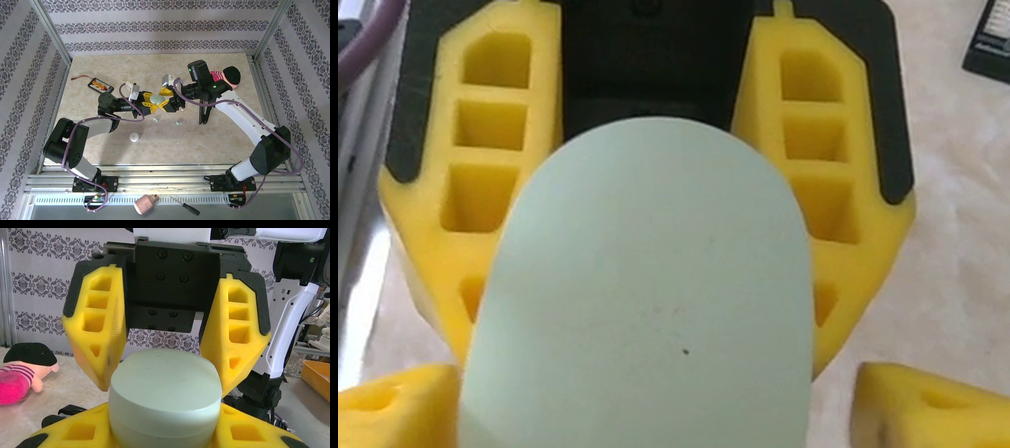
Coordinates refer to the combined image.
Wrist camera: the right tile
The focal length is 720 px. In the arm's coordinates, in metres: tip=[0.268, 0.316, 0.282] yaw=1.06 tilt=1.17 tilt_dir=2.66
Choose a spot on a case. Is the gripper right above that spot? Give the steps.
Case: pixel (639, 325)
Where the gripper would land: (658, 402)
Error right in the picture ≈ -0.001 m
Error up in the picture ≈ 0.002 m
Picture right, in the arm's axes = (cos(yaw), sin(yaw)) = (cos(1.06), sin(1.06)) = (0.489, 0.872)
Picture up, in the arm's axes = (-sin(yaw), cos(yaw)) = (-0.872, 0.489)
Move = error right × picture right + error up × picture up = -0.001 × (0.489, 0.872) + 0.002 × (-0.872, 0.489) = (-0.002, 0.000) m
Goal = tip + move = (0.268, 0.316) + (-0.002, 0.000) = (0.266, 0.316) m
Distance to move = √((-0.002)² + 0.000²) = 0.002 m
Lined up (within 0.02 m)? 0.002 < 0.02, so yes
